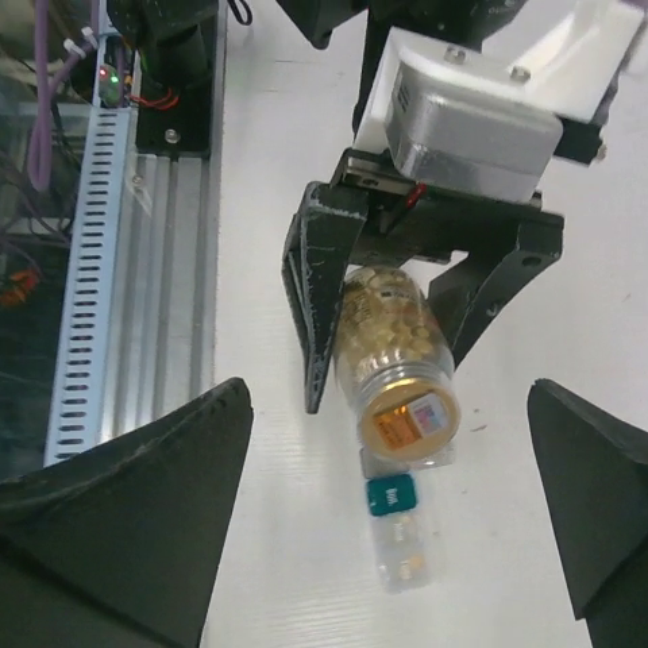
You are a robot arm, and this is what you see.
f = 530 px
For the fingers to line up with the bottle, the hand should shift 0.2 cm right.
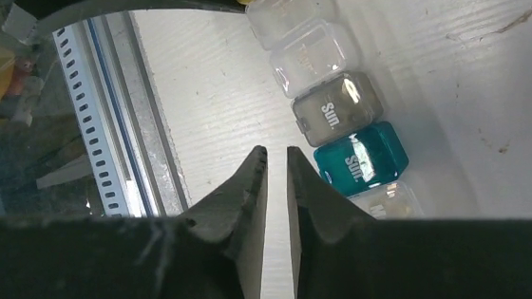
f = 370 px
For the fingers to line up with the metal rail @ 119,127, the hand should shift 13.8 cm left.
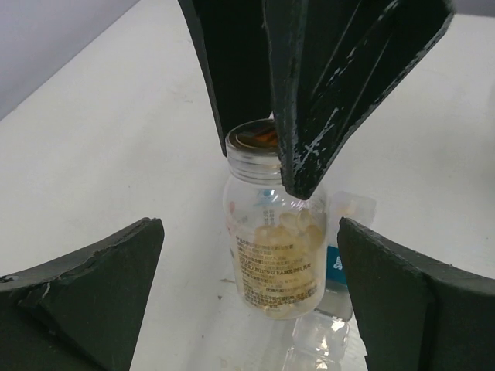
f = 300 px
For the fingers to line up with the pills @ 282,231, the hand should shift 1.5 cm right.
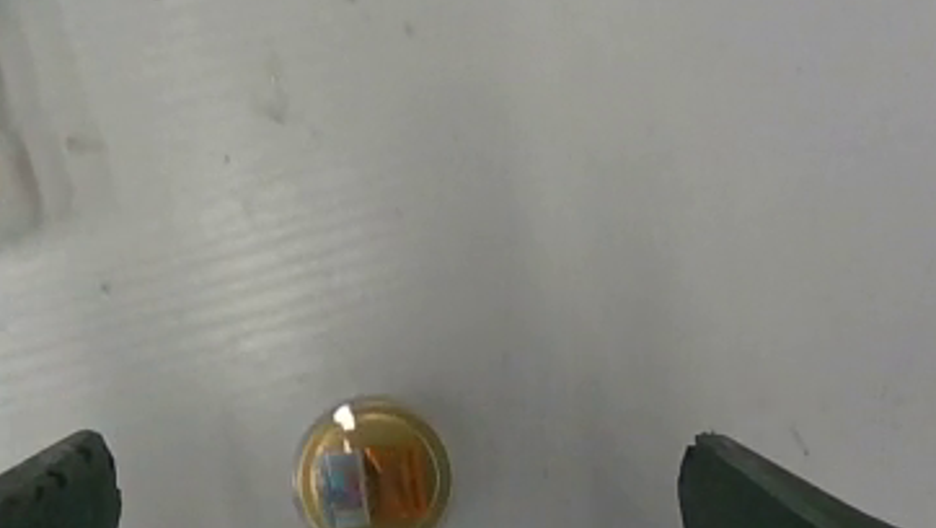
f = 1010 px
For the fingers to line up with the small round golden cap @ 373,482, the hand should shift 0.7 cm left.
